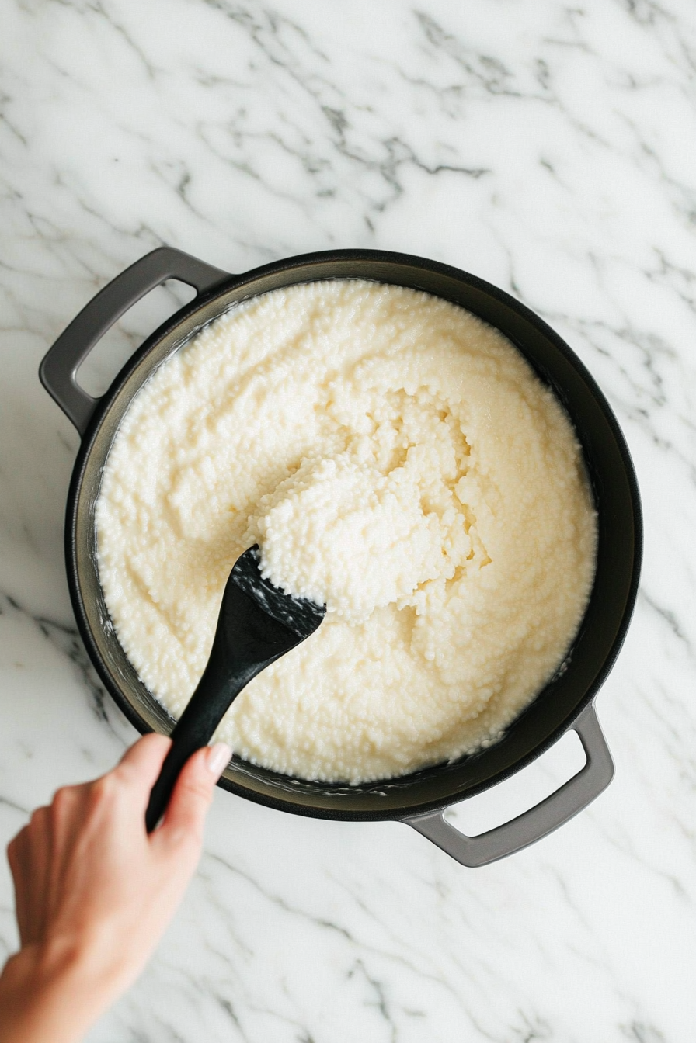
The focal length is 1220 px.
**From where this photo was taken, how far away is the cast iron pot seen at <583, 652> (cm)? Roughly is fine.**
approx. 63 centimeters

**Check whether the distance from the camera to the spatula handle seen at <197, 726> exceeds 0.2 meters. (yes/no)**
yes

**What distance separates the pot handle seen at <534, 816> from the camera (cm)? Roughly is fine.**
approx. 60 centimeters

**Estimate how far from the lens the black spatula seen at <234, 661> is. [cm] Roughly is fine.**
approx. 57 centimeters

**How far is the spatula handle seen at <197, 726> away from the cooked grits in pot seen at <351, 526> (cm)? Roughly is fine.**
approx. 12 centimeters

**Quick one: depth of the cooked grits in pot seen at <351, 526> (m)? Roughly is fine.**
approx. 0.59 meters

